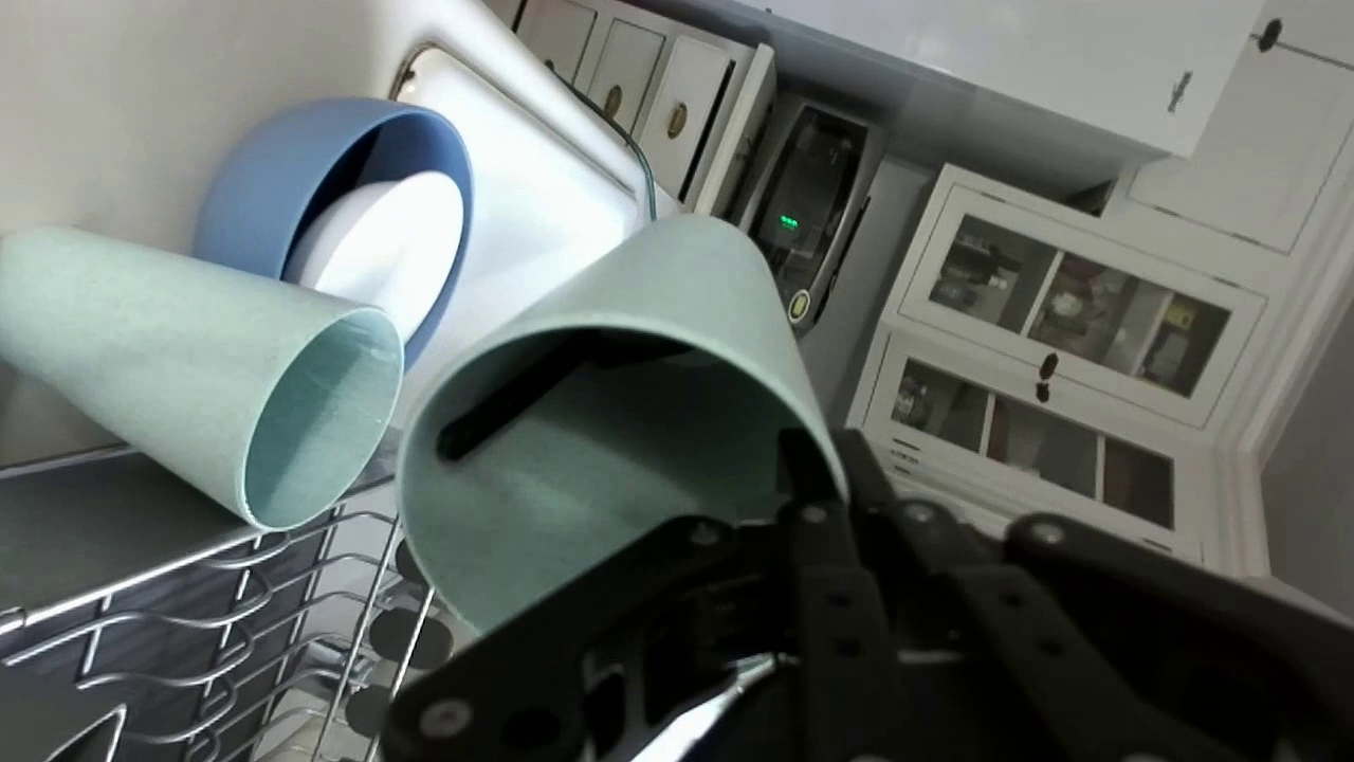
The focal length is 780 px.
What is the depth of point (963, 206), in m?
1.668
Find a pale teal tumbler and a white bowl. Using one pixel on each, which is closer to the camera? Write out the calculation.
Pale teal tumbler: at (227, 366), depth ≈ 25.4 cm
White bowl: at (373, 255), depth ≈ 40.5 cm
Compare the depths: 25.4 < 40.5
Answer: pale teal tumbler
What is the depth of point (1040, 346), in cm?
168.3
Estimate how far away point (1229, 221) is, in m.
1.567
